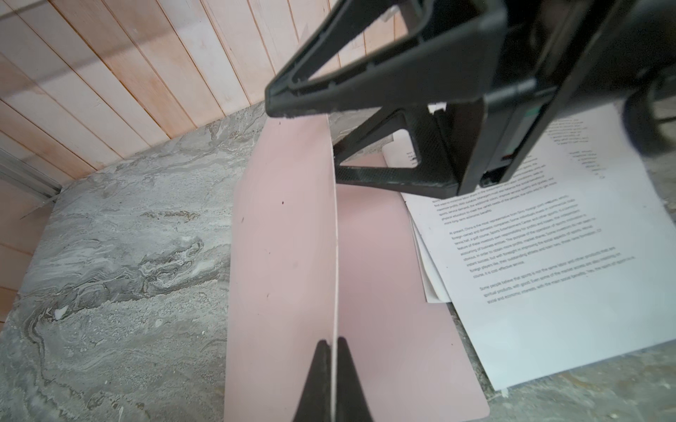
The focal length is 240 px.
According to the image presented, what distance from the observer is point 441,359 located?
0.732 ft

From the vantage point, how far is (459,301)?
243 millimetres

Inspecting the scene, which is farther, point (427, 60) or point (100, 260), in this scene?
point (100, 260)

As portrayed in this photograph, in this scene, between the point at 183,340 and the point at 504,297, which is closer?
the point at 504,297

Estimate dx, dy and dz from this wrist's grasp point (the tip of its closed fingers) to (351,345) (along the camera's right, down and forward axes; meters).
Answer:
(0.022, 0.073, 0.151)

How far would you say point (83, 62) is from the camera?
41.7 centimetres

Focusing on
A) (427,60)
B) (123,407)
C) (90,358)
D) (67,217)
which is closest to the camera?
(427,60)

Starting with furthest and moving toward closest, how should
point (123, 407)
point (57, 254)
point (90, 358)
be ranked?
1. point (57, 254)
2. point (90, 358)
3. point (123, 407)

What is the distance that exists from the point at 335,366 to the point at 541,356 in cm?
24.0

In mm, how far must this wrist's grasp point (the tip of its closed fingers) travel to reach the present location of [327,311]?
15

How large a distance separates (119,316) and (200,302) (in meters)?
0.124

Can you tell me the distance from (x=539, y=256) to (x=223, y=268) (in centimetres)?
37.7

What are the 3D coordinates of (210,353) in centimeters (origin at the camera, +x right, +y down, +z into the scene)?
(-14.0, 14.7, 27.3)

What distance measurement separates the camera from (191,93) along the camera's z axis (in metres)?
0.500

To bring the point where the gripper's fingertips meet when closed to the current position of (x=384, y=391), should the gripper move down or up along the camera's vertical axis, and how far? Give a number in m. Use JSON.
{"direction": "down", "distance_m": 0.100}

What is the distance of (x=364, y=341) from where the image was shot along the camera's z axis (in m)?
0.244

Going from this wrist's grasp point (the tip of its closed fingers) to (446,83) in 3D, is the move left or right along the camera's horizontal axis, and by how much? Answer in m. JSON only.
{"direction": "right", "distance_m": 0.033}

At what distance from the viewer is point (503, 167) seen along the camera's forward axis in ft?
0.372

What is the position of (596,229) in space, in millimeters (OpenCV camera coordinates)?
(283, 11, 252)

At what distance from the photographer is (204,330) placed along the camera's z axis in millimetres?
289

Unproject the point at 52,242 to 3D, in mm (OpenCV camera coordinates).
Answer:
(-509, 42, 432)

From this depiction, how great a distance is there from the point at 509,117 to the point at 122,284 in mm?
474

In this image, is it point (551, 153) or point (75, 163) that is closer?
point (551, 153)

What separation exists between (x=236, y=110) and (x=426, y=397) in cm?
59.5

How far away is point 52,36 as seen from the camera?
0.384m

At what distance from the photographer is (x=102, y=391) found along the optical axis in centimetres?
27.9

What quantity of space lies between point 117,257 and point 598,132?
0.711m
